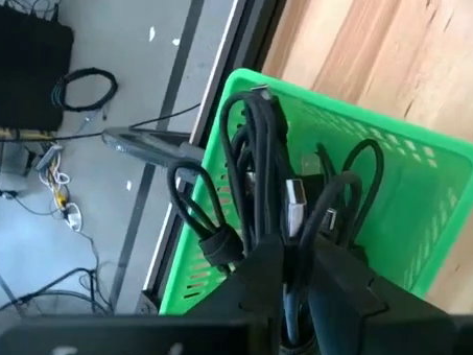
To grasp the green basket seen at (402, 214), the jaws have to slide right.
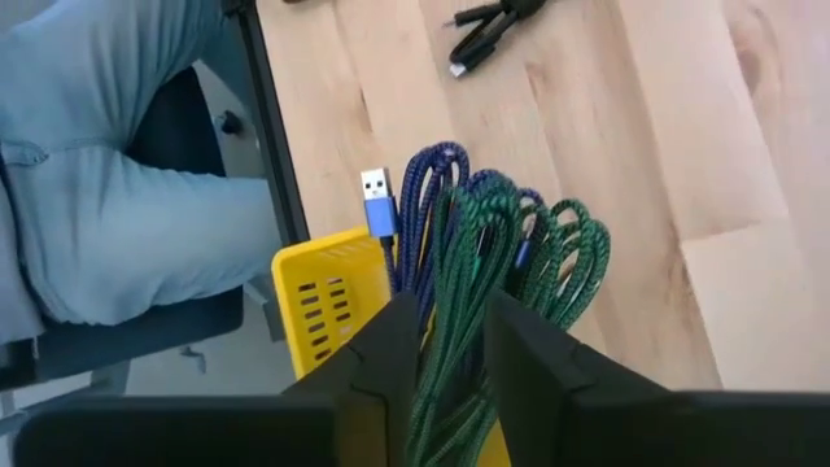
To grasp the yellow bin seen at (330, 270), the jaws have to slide left.
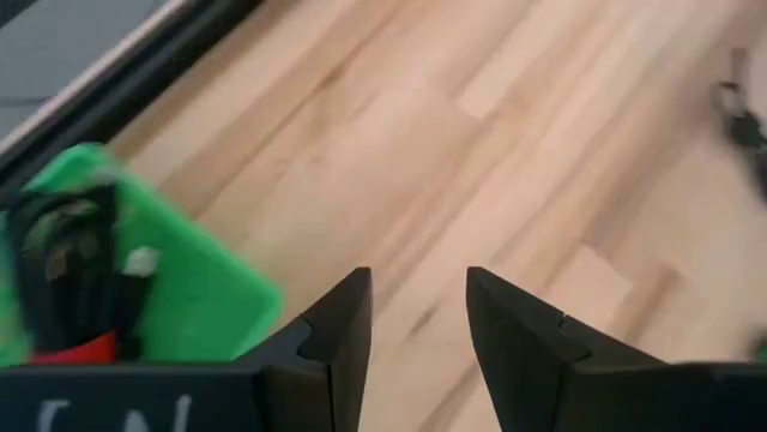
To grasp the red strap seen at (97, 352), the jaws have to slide left.
